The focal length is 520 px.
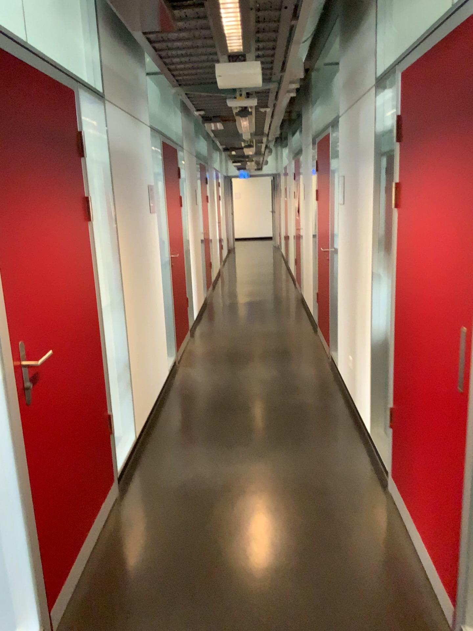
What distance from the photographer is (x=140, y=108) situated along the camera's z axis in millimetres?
3773

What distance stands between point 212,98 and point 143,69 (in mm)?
541

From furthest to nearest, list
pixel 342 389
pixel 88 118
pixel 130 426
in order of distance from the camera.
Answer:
pixel 342 389, pixel 130 426, pixel 88 118

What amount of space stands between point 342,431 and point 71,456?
196cm

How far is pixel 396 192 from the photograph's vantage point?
7.99 feet

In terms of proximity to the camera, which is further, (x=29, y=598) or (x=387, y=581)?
(x=387, y=581)

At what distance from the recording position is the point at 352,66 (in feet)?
10.2

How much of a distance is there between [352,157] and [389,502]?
2.10 m

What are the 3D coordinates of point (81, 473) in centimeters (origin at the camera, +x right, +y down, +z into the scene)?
(-70, 75, 238)

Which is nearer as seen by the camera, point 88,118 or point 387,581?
point 387,581

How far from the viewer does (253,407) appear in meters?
4.03

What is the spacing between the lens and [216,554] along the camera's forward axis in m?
2.38

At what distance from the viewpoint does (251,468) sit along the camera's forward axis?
3.13 meters

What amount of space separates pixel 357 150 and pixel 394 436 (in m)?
1.76

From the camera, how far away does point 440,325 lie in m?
1.96

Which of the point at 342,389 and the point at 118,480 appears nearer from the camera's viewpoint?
the point at 118,480

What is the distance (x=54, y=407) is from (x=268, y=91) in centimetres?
260

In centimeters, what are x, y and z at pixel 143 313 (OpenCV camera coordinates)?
(-64, 3, 361)

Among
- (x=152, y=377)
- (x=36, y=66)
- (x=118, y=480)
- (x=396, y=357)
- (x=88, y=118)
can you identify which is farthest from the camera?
(x=152, y=377)

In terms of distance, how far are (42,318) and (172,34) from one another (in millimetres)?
1539

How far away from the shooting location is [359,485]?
9.51 ft

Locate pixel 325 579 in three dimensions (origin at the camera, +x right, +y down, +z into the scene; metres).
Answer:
(0.38, 1.14, 2.21)

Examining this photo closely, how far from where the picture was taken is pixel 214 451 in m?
3.37
